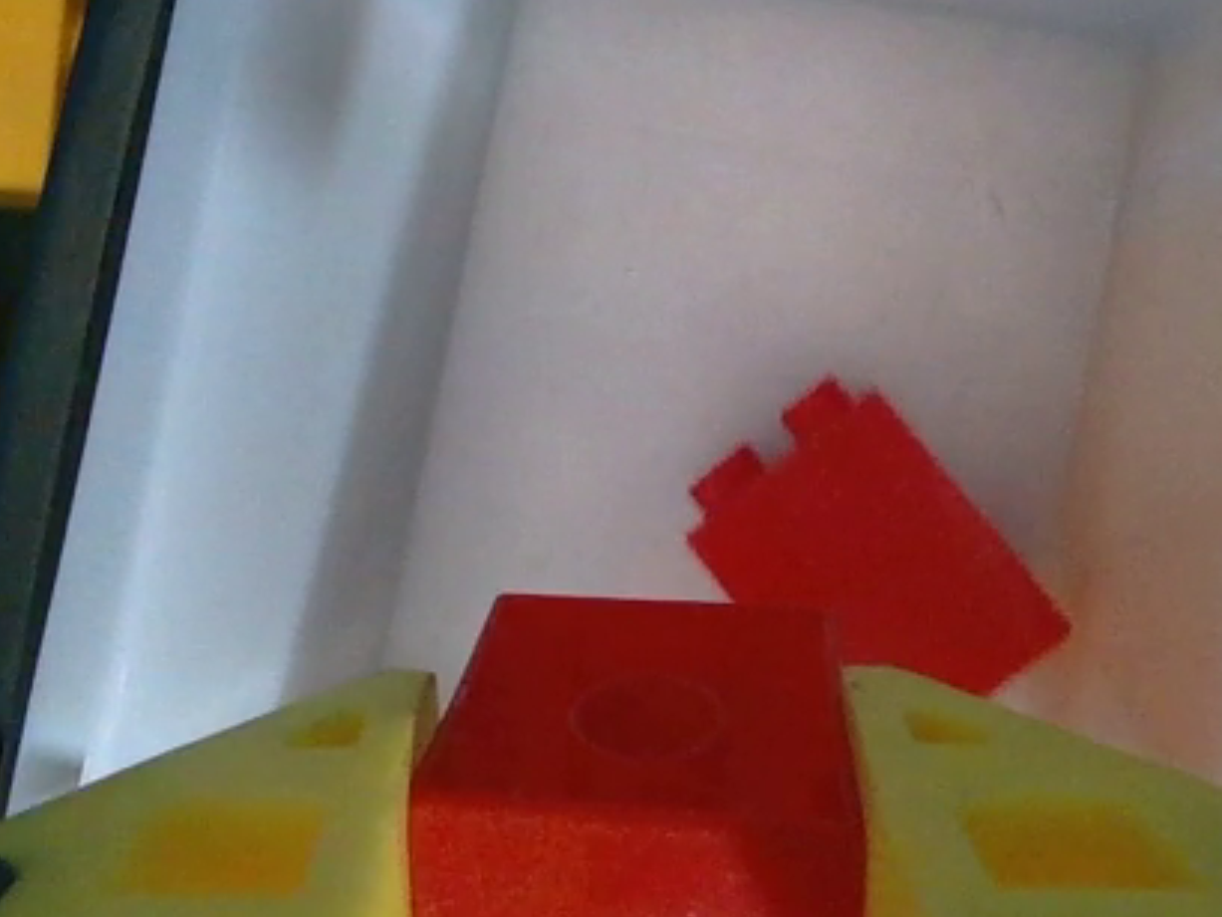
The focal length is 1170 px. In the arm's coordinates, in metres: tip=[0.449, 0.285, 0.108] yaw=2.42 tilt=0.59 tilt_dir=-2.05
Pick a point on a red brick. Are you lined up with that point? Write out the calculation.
Red brick: at (637, 843)
Spot straight below the gripper: (637, 736)
Offset right in the image: about 0.003 m
Offset up in the image: about -0.001 m
Image right, in the arm's axes = (cos(yaw), sin(yaw)) = (cos(2.42), sin(2.42)) = (-0.751, 0.661)
Image up, in the arm's axes = (-sin(yaw), cos(yaw)) = (-0.661, -0.751)
Move = offset right * image right + offset up * image up = 0.003 * (-0.751, 0.661) + (-0.001) * (-0.661, -0.751) = (-0.002, 0.003) m
Target = tip + move = (0.449, 0.285) + (-0.002, 0.003) = (0.447, 0.288) m
Length of the move = sqrt((-0.002)^2 + 0.003^2) = 0.004 m
Lined up (within 0.02 m)? 0.004 < 0.02, so yes
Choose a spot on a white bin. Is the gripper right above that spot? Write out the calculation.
White bin: at (363, 22)
Spot straight below the gripper: (637, 736)
Offset right in the image: about -0.036 m
Offset up in the image: about 0.073 m
Image right, in the arm's axes = (cos(yaw), sin(yaw)) = (cos(2.42), sin(2.42)) = (-0.751, 0.661)
Image up, in the arm's axes = (-sin(yaw), cos(yaw)) = (-0.661, -0.751)
Move = offset right * image right + offset up * image up = -0.036 * (-0.751, 0.661) + 0.073 * (-0.661, -0.751) = (-0.021, -0.079) m
Target = tip + move = (0.449, 0.285) + (-0.021, -0.079) = (0.428, 0.206) m
Length of the move = sqrt((-0.021)^2 + (-0.079)^2) = 0.082 m
Lined up (within 0.02 m)? 0.082 >= 0.02, so no
